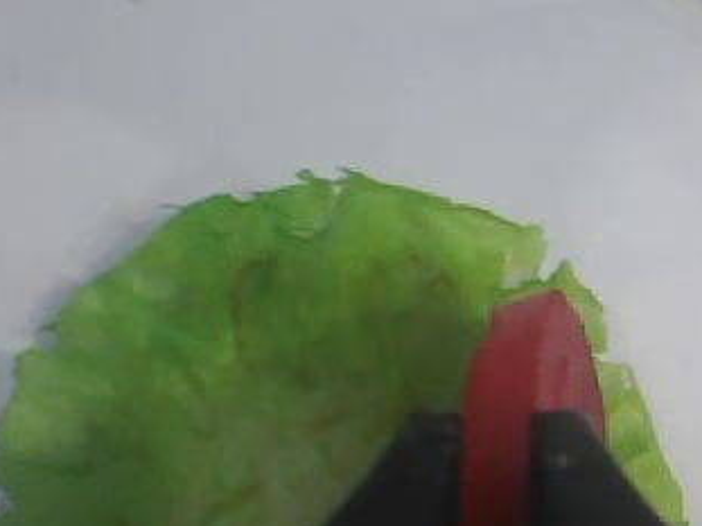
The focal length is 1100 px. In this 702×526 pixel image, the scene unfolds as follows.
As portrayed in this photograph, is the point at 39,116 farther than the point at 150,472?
Yes

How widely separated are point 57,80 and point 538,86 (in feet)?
0.300

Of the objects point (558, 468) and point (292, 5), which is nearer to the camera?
point (558, 468)

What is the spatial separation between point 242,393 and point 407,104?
0.219ft

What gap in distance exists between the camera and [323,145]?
0.215m

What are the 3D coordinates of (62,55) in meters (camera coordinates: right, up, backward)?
(-0.054, 0.039, -0.218)

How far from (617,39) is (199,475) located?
0.116 m

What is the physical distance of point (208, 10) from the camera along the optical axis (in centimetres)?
22.0

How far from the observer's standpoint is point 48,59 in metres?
0.218

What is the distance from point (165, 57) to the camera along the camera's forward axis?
21.8 centimetres

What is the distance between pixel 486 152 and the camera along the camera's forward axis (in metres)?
0.215

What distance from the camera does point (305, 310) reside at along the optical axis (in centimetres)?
18.9

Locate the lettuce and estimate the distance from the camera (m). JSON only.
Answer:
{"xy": [226, 443], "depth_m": 0.187}

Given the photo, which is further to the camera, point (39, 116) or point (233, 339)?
point (39, 116)

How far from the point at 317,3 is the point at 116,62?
4.0 cm

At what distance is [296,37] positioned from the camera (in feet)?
0.717

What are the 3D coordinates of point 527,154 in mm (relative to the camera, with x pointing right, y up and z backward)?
(35, 21, -215)

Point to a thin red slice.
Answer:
(515, 443)

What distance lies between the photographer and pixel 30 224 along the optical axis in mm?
213
